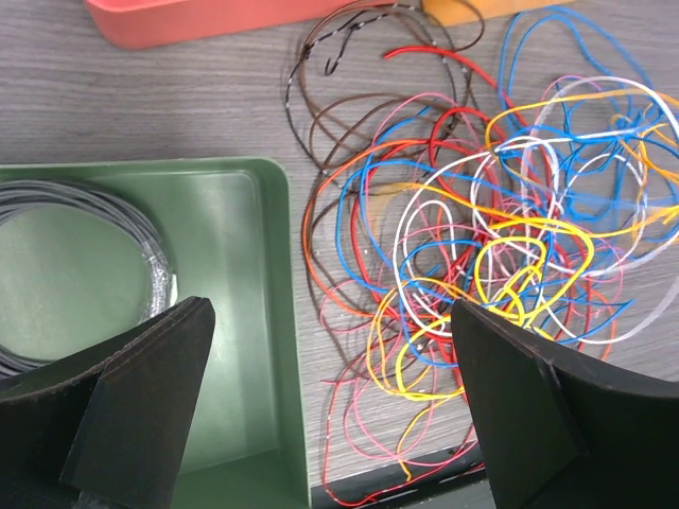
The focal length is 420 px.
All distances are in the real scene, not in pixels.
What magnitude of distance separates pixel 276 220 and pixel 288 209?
0.027 m

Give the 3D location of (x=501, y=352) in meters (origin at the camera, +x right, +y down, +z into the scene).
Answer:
(0.040, 0.024, 0.104)

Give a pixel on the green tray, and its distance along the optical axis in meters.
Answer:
(224, 266), 0.252 meters

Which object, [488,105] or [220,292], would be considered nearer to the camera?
[220,292]

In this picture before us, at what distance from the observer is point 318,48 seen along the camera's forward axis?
252 mm

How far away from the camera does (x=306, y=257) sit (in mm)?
269

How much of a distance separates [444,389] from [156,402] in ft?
0.891

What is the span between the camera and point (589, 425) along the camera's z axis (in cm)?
6.9

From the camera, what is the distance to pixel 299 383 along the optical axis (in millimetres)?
221

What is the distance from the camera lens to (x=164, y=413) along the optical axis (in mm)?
108

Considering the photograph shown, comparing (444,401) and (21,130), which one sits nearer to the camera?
(21,130)

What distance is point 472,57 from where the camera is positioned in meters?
0.293

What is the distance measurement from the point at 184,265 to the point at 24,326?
0.281ft

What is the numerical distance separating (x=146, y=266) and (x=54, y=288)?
4.9 centimetres

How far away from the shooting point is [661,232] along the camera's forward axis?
0.402 m

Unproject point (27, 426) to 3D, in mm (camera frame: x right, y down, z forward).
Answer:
(-46, 25, 60)

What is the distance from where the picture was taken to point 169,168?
0.216m

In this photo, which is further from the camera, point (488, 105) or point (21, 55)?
point (488, 105)
